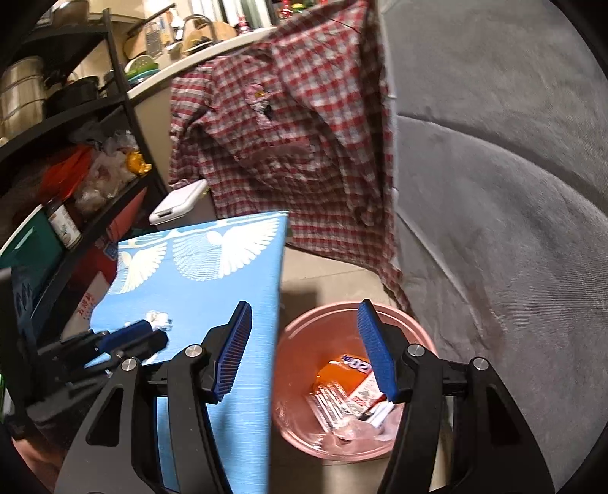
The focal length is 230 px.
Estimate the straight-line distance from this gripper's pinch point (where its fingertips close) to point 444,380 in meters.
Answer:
0.085

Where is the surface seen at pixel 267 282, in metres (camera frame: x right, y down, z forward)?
(-0.058, 0.054, 0.366)

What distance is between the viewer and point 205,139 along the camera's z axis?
0.713 meters

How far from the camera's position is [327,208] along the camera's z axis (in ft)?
2.378

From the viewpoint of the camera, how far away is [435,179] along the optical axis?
0.264 m

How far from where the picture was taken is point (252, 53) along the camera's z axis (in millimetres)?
472

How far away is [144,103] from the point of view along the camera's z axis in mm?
605

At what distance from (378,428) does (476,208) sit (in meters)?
0.413

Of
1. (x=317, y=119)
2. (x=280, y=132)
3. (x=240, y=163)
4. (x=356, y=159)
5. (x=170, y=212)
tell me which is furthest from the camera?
(x=240, y=163)

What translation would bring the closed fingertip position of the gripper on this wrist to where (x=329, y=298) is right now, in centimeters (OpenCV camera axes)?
(7.9, 12.1, 59.8)

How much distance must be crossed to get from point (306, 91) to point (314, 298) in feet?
1.949

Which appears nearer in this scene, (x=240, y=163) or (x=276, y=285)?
(x=276, y=285)

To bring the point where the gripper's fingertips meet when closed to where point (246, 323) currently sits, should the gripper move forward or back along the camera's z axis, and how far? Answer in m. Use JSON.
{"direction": "back", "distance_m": 0.024}

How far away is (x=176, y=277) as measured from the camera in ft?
1.441

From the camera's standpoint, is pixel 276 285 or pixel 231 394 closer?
pixel 231 394

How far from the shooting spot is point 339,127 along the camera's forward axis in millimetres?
420

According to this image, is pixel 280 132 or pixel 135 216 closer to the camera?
pixel 280 132

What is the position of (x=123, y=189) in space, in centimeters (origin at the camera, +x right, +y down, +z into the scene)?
(-67.8, -22.4, 66.2)

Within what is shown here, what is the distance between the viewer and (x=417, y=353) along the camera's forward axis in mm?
69

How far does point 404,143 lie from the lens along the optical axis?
13.08 inches

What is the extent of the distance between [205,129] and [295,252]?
573 millimetres

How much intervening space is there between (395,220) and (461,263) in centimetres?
23.3

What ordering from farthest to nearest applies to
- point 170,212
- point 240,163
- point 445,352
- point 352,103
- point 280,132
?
point 240,163 → point 170,212 → point 280,132 → point 352,103 → point 445,352

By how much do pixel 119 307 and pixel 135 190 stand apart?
0.480 metres

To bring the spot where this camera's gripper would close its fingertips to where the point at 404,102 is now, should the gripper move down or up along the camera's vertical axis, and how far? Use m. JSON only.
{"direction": "up", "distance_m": 0.266}

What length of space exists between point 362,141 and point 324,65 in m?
0.186

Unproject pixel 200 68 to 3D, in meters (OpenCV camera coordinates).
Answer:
(-0.351, -0.615, 0.559)
